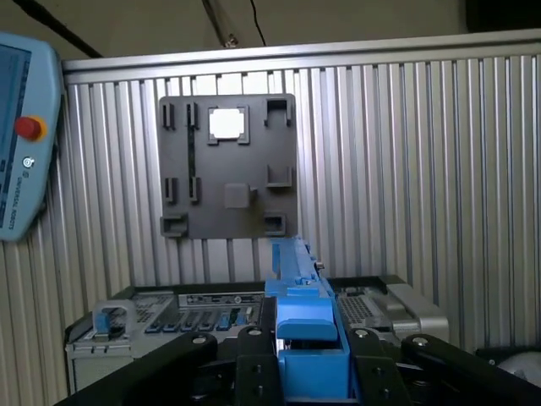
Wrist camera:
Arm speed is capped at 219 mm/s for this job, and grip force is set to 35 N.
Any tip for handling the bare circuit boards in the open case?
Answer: Hold by the edges, ground yourself first.
Determine whether the surface at (397, 153) or the surface at (368, 25) is closer to the camera.
Answer: The surface at (397, 153).
camera to the surface at (304, 204) distance pls
Answer: Approximately 20.1 in.
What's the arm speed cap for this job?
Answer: The arm speed is capped at 219 mm/s.
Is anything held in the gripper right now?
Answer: I can't see any separate part held, just the blue fingers reaching out over the open case.
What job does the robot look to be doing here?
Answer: It looks like an assembly or disassembly job on an open computer chassis, with a dark fixture plate nearby.
Are the camera and the teach pendant at (21, 144) more than 40 in apart?
Answer: Nope.
